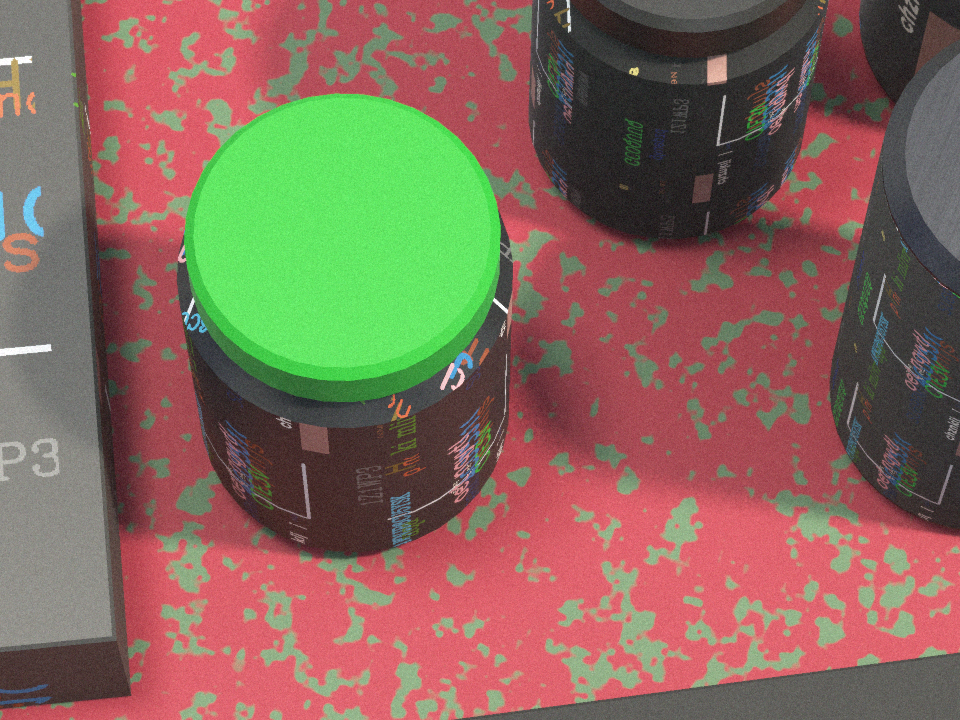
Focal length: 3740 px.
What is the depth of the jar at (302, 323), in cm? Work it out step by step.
Actual size ≈ 6.6 cm
Opposite edges: (183, 323), (511, 323)
Size in pixels = 511 - 183 = 328 px
Distance = focal length · actual size / size in pixels = 3740 · 6.6 / 328 = 75.3 cm
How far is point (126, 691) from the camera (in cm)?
80.3
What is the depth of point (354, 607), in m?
0.815
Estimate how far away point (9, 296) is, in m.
0.801
